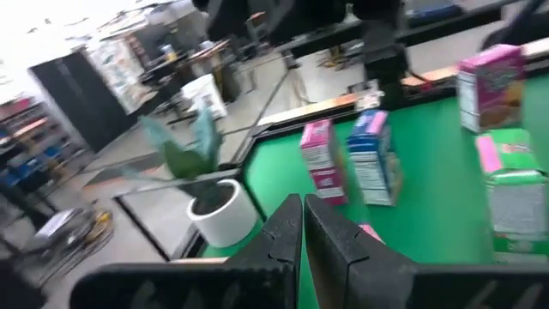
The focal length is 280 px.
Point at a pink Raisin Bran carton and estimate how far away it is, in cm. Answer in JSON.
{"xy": [321, 150], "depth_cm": 39.5}
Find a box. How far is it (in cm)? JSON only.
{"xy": [491, 74], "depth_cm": 41.0}
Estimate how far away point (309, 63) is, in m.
4.31
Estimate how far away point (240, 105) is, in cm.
426.4
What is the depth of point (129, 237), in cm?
227.5
